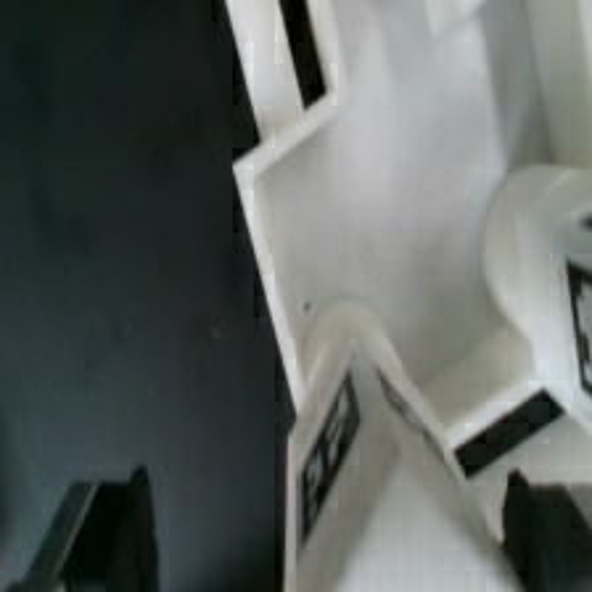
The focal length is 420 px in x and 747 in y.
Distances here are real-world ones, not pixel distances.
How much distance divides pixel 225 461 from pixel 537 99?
132 mm

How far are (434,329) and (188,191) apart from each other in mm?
92

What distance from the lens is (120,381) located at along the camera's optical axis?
0.154 m

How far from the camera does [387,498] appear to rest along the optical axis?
0.065 metres

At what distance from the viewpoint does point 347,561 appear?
0.066 meters

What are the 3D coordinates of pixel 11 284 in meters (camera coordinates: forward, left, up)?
(0.150, 0.103, 0.001)

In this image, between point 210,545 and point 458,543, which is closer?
point 458,543

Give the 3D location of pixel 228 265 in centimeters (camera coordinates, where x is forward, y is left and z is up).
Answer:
(15.0, 2.6, 0.5)

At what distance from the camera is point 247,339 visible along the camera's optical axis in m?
0.153

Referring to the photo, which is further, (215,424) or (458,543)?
(215,424)

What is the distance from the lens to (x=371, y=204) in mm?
147

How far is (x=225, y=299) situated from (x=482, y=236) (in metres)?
0.092

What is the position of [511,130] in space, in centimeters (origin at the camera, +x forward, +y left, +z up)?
(14.4, -7.3, 3.1)

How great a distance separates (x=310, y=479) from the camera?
97 millimetres

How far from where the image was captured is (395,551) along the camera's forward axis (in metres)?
0.066

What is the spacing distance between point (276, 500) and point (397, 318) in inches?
2.39

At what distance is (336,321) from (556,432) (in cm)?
8.2

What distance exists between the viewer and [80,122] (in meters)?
0.144

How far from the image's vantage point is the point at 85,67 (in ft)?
0.465

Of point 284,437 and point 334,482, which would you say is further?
point 284,437
